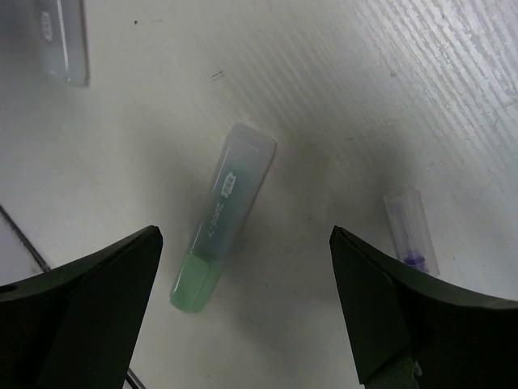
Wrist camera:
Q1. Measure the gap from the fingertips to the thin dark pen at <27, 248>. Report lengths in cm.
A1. 19.5 cm

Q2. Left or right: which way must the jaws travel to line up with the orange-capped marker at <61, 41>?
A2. Left

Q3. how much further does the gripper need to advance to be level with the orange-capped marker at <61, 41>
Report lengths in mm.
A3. 80 mm

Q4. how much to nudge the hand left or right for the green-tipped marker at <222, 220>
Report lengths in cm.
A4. Left 1.2 cm

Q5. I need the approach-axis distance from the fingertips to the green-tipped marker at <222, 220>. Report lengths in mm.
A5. 12 mm

